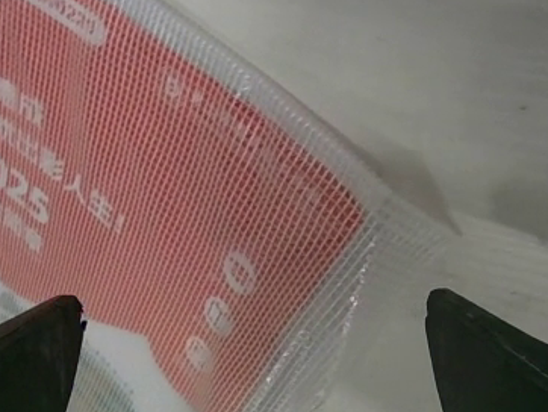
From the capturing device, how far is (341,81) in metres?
0.180

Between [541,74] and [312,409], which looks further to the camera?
[312,409]

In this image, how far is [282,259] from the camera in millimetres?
216

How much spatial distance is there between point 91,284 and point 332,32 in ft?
0.588

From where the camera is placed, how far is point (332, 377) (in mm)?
224

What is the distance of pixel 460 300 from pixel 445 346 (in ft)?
0.035

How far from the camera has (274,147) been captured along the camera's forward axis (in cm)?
20.0

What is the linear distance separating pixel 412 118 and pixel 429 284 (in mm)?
53

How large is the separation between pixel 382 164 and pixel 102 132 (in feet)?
0.400

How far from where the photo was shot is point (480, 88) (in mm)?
158

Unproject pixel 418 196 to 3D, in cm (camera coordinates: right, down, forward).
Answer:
(4.3, -0.3, 17.9)

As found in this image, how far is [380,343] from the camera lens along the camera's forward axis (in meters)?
0.206

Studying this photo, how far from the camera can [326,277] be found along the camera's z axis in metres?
0.208

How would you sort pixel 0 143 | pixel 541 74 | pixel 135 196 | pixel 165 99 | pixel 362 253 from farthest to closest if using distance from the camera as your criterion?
pixel 0 143 → pixel 135 196 → pixel 165 99 → pixel 362 253 → pixel 541 74

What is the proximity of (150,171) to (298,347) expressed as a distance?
9.0 centimetres

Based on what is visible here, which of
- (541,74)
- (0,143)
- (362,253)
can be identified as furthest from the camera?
(0,143)

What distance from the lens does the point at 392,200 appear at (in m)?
0.183

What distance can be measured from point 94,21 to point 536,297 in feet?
0.589

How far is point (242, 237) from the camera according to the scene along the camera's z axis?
0.222 metres

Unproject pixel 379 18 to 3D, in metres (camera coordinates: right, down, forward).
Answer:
(0.029, -0.051, 0.167)

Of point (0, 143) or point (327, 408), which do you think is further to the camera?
point (0, 143)

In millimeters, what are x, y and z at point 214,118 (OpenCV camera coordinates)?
(-21, -30, 210)

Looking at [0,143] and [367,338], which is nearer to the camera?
[367,338]
